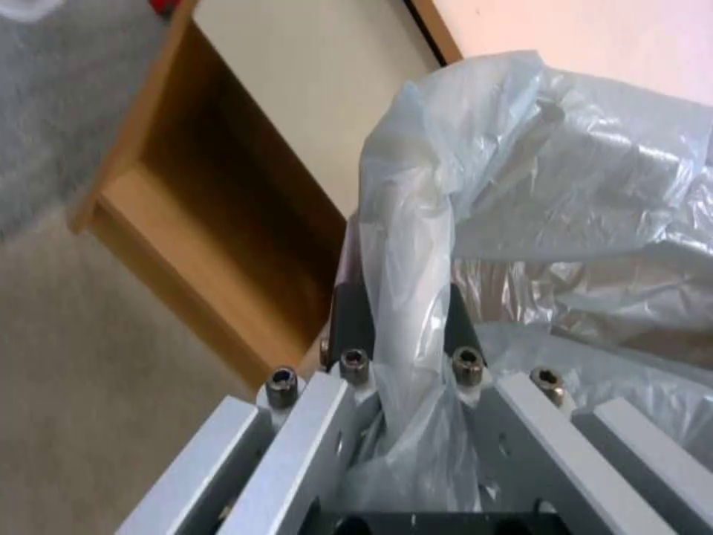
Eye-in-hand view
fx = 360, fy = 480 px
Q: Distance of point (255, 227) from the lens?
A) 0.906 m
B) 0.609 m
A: B) 0.609 m
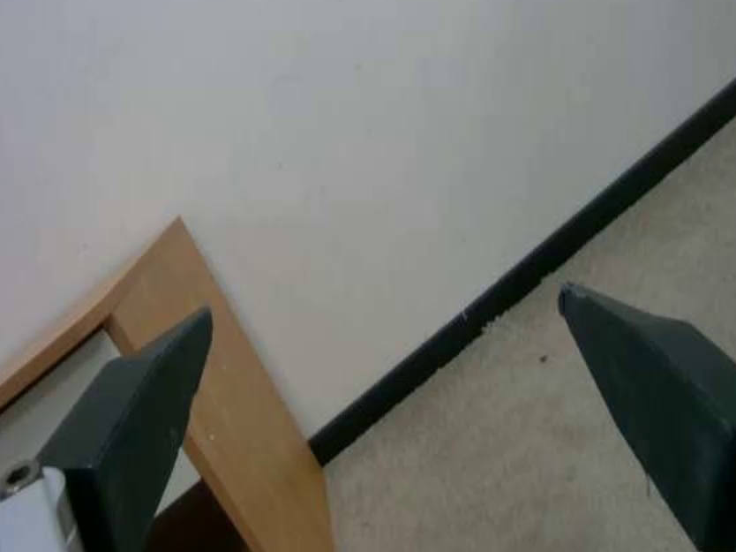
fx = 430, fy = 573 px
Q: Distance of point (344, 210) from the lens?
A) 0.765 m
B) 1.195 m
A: A) 0.765 m
